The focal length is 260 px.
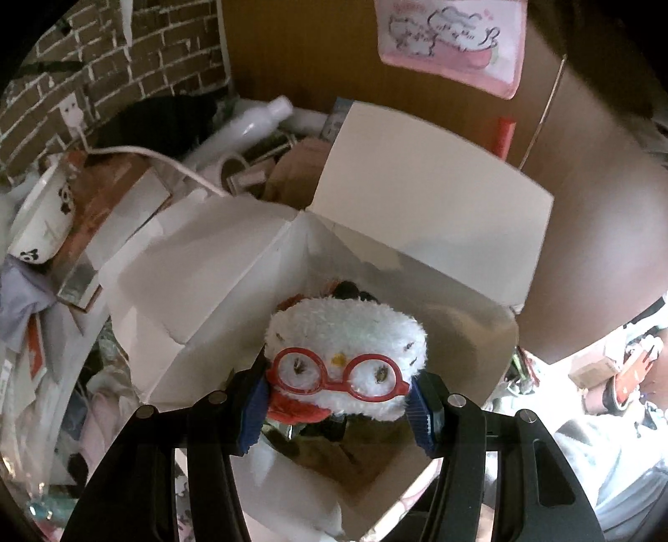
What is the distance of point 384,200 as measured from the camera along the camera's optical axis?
0.130 meters

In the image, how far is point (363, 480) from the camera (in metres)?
0.153

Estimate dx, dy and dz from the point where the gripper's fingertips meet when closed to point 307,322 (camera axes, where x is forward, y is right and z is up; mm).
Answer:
(-37, -10, 21)

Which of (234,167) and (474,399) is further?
(234,167)

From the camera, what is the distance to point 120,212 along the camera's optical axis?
0.550 feet

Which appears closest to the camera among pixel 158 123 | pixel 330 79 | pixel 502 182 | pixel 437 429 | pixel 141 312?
pixel 437 429

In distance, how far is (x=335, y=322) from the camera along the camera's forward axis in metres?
0.093

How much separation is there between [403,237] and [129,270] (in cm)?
21.0

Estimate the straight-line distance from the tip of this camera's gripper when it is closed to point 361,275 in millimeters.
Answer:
68

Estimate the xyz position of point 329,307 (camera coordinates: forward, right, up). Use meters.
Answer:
(0.099, -0.002, -0.009)

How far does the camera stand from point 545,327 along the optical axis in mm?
443

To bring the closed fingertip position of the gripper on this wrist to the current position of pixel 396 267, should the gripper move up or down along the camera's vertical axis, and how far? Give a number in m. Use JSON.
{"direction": "up", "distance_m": 0.045}

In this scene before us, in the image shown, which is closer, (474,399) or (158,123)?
(474,399)

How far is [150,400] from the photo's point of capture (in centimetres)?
10.1

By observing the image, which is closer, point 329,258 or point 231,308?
point 231,308

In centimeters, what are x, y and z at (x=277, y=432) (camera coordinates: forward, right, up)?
(18.4, -4.7, -12.2)

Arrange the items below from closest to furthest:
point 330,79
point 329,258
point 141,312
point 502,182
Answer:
point 502,182
point 141,312
point 329,258
point 330,79

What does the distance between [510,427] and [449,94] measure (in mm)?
366

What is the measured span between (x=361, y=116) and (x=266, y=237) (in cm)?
8.5

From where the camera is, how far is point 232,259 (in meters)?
0.134

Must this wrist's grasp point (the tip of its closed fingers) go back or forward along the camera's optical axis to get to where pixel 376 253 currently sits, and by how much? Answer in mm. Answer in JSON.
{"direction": "forward", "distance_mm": 22}

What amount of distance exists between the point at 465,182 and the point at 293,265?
0.120 m

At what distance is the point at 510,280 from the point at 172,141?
0.397 meters

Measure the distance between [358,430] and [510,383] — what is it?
755 millimetres

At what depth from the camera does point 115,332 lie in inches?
5.09

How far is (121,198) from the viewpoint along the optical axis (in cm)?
16.2

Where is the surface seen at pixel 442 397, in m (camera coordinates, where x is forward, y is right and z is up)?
(0.076, 0.037, -0.038)
